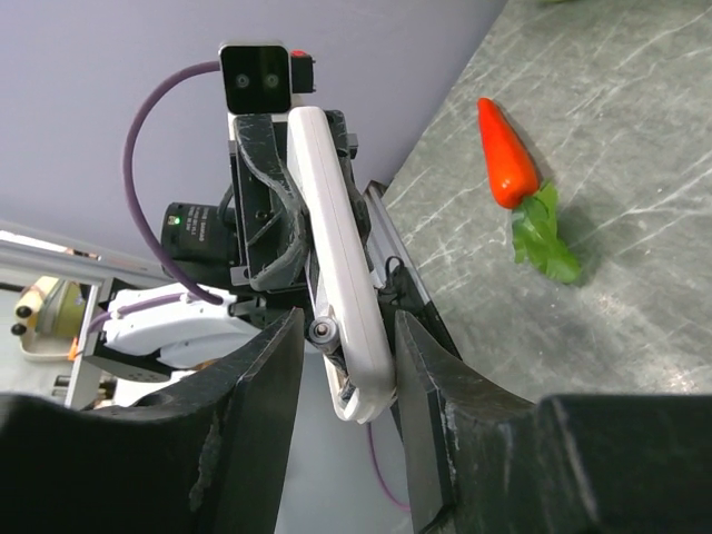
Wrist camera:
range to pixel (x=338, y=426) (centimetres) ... 64.3
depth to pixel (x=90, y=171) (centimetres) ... 60.4
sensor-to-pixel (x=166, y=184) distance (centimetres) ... 64.4
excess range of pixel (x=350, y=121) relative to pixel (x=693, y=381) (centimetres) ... 36.0
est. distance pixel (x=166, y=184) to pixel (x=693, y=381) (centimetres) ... 65.4
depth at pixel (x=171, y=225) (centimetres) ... 30.8
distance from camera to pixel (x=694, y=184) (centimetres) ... 32.1
